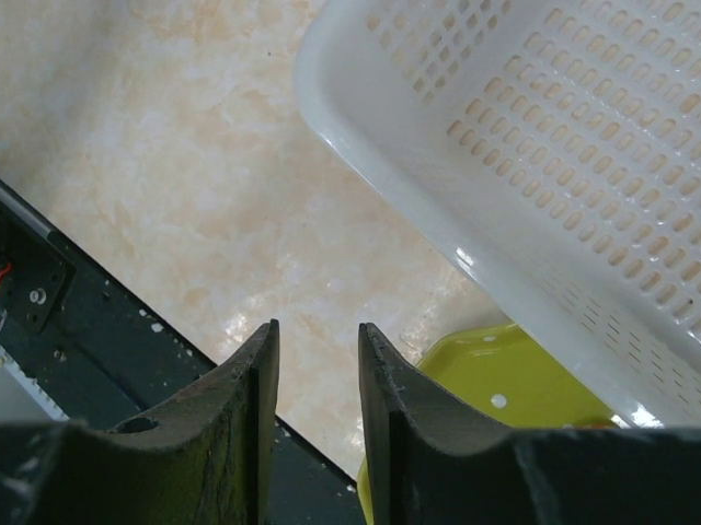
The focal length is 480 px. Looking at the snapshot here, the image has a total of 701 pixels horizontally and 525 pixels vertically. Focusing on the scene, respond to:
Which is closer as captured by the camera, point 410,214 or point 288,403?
point 410,214

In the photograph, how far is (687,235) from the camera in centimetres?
24.2

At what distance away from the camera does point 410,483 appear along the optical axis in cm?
6.2

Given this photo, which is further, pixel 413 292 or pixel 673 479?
pixel 413 292

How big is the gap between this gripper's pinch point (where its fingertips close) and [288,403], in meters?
0.186

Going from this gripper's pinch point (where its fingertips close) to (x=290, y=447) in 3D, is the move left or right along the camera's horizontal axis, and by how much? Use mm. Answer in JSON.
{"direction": "left", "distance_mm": 30}

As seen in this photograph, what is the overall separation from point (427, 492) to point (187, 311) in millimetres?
321

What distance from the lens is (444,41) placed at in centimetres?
24.9

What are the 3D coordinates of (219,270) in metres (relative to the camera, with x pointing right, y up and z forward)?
(-0.096, -0.006, 0.341)

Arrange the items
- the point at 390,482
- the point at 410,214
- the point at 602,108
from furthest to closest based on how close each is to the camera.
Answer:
the point at 602,108, the point at 410,214, the point at 390,482

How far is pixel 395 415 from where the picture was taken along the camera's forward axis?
7.8 cm

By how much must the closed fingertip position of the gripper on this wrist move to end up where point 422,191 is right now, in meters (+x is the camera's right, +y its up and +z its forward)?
(0.038, 0.049, 0.039)

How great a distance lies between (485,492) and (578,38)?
0.288m

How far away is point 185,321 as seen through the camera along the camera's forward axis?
349mm

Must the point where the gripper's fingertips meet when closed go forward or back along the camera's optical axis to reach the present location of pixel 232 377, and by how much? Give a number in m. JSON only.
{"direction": "back", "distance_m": 0.053}

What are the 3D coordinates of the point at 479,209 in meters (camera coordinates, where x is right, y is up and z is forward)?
(0.068, 0.028, 0.254)

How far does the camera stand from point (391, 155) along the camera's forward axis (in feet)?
0.659

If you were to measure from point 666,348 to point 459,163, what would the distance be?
142 millimetres

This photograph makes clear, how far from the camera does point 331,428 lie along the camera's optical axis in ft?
1.001

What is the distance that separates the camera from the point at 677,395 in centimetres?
17.8

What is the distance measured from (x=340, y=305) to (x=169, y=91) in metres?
0.220

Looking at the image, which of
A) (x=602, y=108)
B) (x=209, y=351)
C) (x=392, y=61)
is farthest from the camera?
(x=209, y=351)

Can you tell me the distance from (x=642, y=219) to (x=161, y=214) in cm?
31.9

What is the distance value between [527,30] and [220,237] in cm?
23.7

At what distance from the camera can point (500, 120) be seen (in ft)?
0.911

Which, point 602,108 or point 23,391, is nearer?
point 602,108

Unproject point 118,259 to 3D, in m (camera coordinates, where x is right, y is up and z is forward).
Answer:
(-0.188, 0.002, 0.375)
